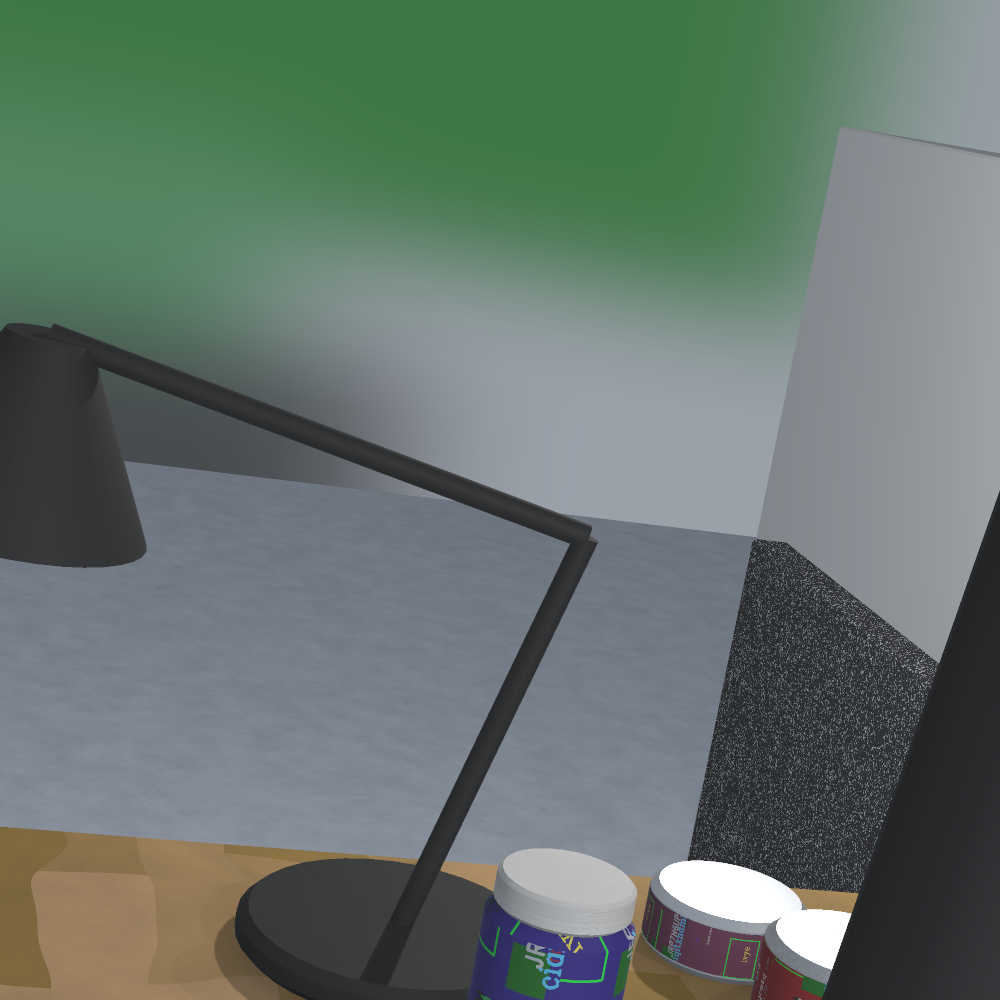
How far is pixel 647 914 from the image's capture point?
1.089 metres

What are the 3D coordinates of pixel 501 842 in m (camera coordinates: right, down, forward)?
(0.002, 0.540, 3.231)

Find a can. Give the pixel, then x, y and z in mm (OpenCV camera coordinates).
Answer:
[713,918], at (110, 215, 1056)

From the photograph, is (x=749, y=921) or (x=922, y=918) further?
(x=749, y=921)

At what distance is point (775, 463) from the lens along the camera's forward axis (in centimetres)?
342.5

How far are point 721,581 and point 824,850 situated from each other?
2.864 meters

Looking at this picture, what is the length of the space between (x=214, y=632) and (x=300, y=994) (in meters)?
3.112

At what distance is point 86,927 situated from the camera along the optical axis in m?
1.000

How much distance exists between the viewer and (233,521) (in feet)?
16.153

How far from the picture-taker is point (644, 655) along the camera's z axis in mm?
4403

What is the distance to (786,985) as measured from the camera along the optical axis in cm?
84.0

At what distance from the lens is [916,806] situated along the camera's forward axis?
1.315 ft

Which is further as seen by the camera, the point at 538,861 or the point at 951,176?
the point at 951,176

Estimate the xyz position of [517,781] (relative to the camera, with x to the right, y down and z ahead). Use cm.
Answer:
(3.0, 48.2, 351.2)

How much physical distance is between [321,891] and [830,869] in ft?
4.459

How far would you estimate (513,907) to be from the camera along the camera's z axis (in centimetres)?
87.0

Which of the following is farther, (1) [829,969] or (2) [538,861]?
(2) [538,861]

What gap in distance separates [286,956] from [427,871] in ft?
0.281
